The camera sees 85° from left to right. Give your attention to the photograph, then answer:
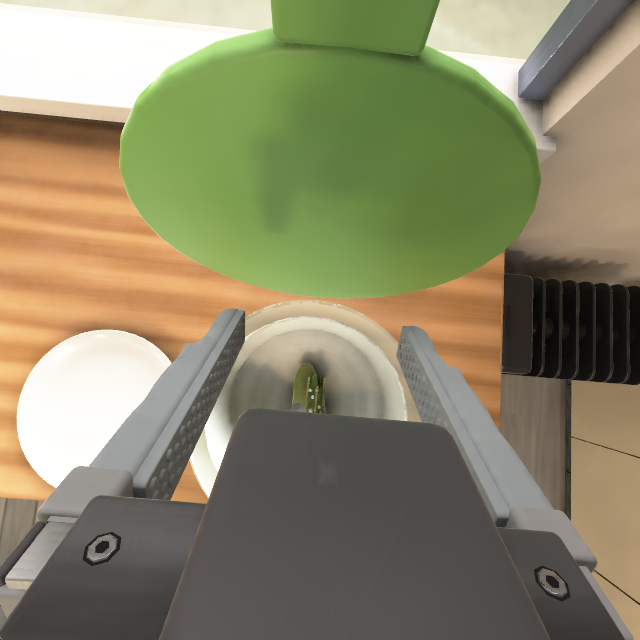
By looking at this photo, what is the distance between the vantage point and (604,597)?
6.1 centimetres

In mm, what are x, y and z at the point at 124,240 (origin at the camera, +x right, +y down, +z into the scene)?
(-275, -112, 485)

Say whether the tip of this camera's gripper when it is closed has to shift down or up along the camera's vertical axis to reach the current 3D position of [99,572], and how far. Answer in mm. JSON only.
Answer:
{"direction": "down", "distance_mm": 28}

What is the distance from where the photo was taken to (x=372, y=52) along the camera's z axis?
0.373ft

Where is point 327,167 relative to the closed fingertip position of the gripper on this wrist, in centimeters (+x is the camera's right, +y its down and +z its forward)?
(0.2, -7.9, -0.3)

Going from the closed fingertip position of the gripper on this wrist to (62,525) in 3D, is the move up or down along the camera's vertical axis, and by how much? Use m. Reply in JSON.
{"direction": "down", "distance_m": 0.030}

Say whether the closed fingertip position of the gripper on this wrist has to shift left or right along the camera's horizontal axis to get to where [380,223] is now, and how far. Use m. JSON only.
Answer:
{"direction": "right", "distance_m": 0.035}

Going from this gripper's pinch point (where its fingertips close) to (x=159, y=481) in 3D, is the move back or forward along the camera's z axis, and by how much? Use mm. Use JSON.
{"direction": "back", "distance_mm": 89}

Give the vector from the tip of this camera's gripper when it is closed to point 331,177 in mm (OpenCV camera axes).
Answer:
(4, -77, 3)

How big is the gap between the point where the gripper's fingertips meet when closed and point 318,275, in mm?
128

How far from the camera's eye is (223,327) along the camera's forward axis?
14.4 cm

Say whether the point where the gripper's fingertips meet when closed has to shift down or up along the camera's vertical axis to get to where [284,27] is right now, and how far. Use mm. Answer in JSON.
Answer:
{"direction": "up", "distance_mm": 98}

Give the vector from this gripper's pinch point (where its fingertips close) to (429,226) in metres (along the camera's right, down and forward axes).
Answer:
(0.064, -0.062, 0.038)

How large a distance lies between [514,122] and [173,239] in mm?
214

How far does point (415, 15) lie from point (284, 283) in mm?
225

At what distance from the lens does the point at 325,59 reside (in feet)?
0.380

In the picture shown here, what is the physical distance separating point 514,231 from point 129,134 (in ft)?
0.688

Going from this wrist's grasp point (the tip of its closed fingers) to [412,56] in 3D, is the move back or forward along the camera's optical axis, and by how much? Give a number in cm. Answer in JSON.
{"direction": "back", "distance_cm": 5.4}

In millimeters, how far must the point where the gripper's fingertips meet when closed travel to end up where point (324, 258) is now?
103

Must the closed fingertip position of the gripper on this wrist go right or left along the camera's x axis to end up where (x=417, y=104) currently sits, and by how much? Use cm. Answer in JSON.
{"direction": "right", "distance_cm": 3.5}
